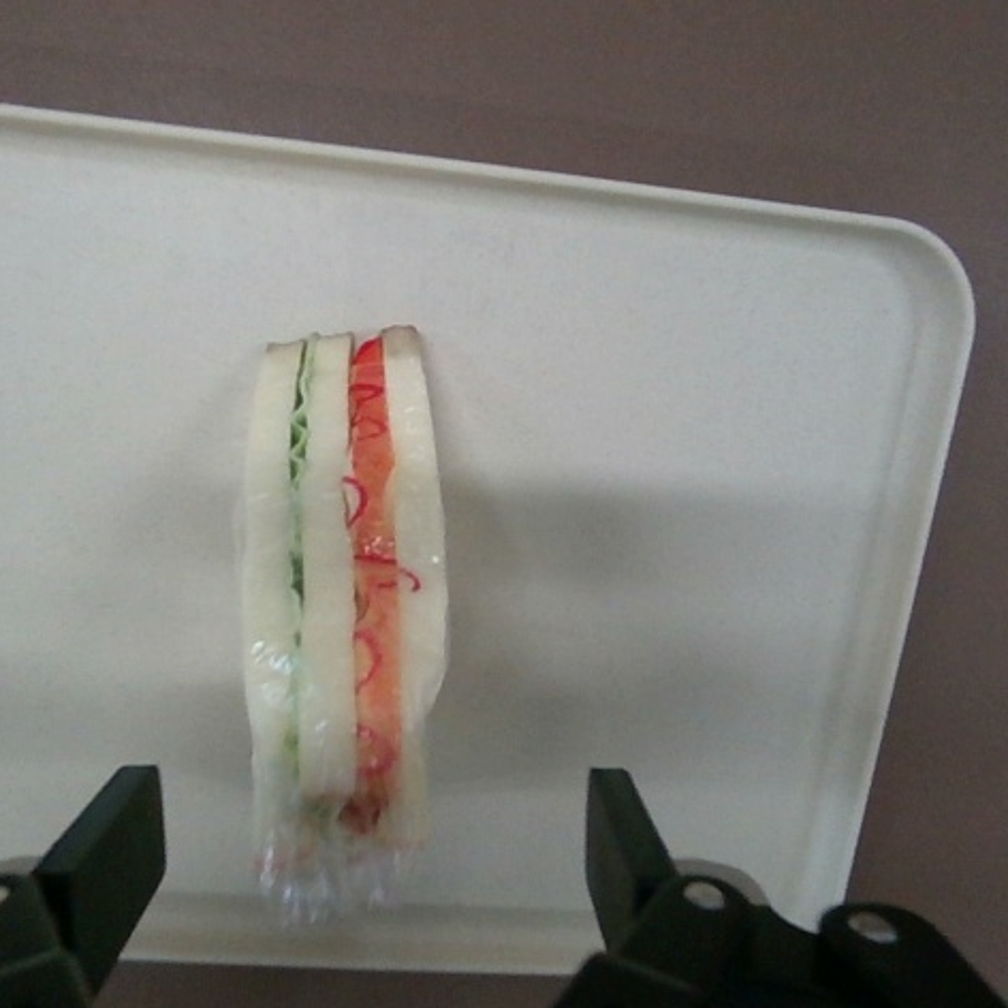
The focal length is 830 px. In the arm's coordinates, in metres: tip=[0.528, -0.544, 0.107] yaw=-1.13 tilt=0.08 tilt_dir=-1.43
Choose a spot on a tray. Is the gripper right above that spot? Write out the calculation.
Tray: pixel (16, 308)
Where the gripper would land: (379, 735)
Error right in the image: about -0.104 m
Error up in the image: about 0.100 m
Image right, in the arm's axes = (cos(yaw), sin(yaw)) = (cos(-1.13), sin(-1.13)) = (0.427, -0.904)
Image up, in the arm's axes = (-sin(yaw), cos(yaw)) = (0.904, 0.427)
Move = error right * image right + error up * image up = -0.104 * (0.427, -0.904) + 0.100 * (0.904, 0.427) = (0.046, 0.137) m
Goal = tip + move = (0.528, -0.544) + (0.046, 0.137) = (0.574, -0.407) m
Distance to move = sqrt(0.046^2 + 0.137^2) = 0.145 m
Lined up (within 0.02 m)? 0.145 >= 0.02, so no
